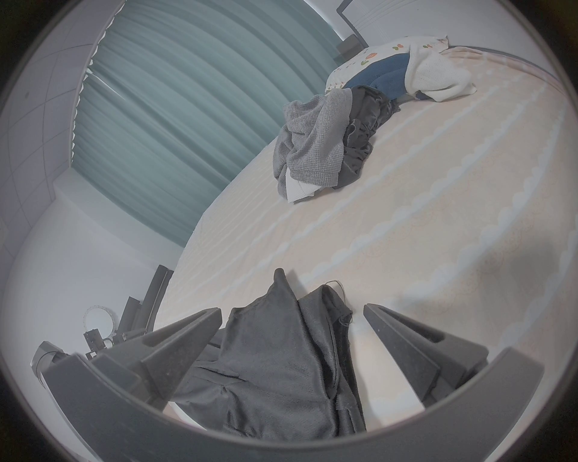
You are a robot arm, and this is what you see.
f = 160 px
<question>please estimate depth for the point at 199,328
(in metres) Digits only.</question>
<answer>0.065</answer>
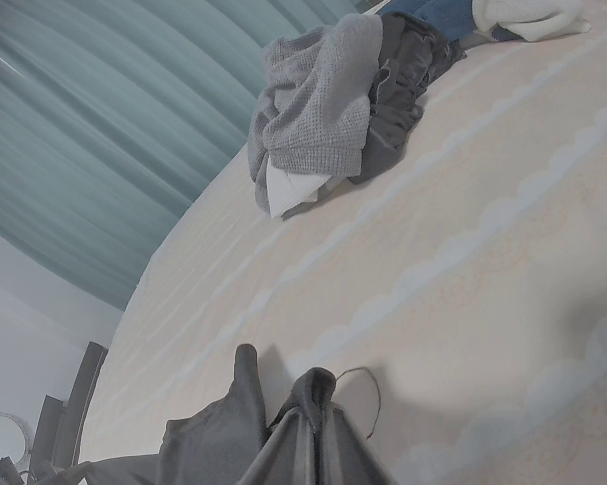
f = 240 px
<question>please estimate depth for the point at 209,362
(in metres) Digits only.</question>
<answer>0.199</answer>
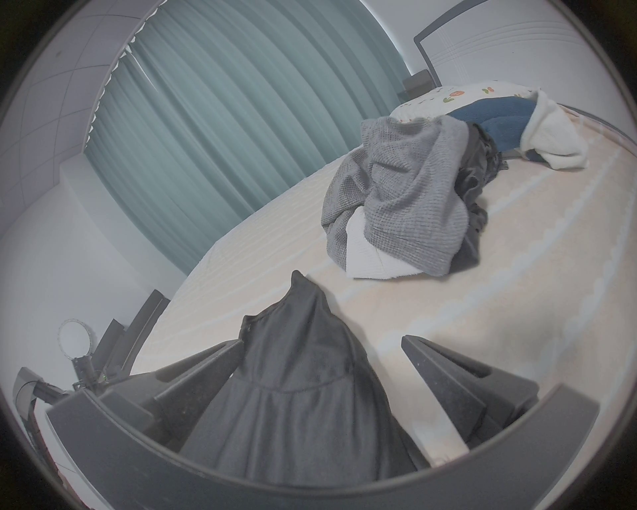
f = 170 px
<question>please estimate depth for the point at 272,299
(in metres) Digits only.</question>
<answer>0.277</answer>
